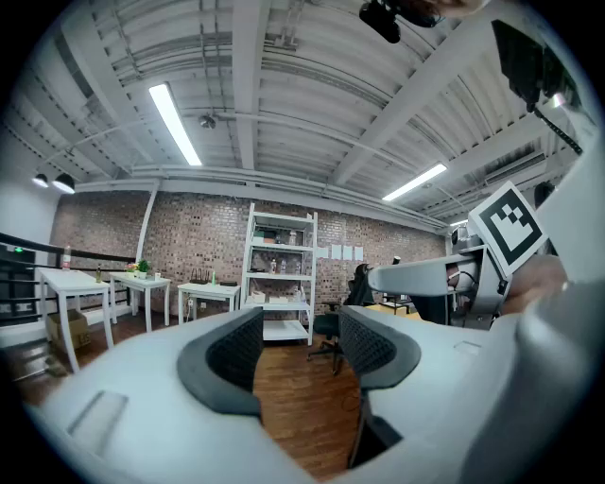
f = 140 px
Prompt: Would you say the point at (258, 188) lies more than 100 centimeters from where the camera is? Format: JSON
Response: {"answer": true}

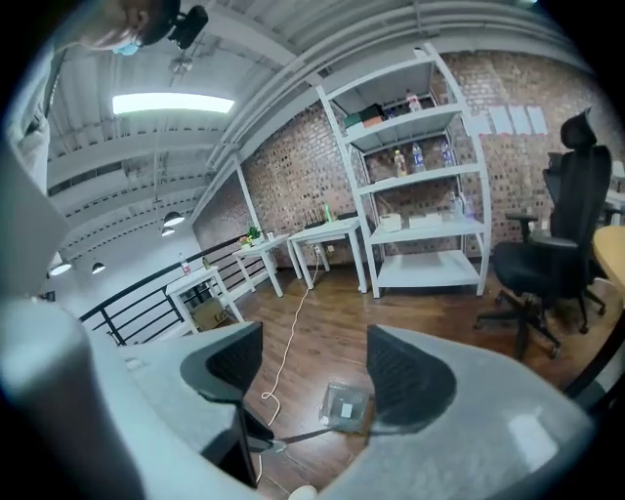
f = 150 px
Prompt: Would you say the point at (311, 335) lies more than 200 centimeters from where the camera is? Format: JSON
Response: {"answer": false}

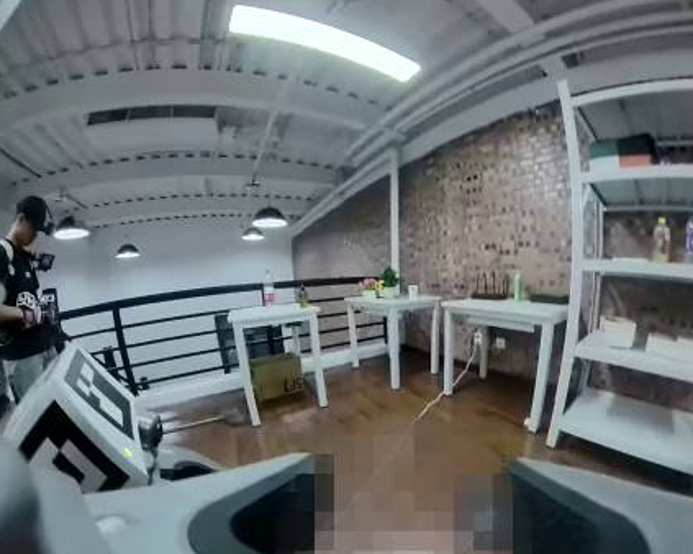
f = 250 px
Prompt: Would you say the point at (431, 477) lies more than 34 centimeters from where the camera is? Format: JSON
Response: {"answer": true}

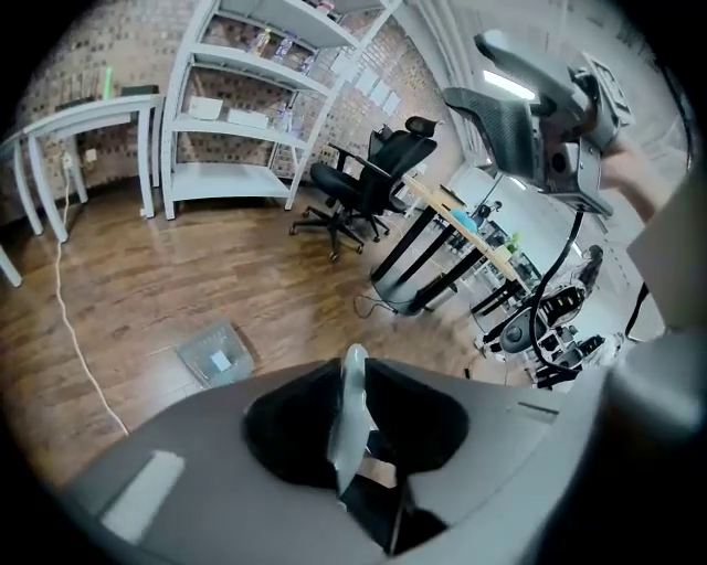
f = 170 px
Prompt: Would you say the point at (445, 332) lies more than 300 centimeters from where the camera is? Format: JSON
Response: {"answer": false}

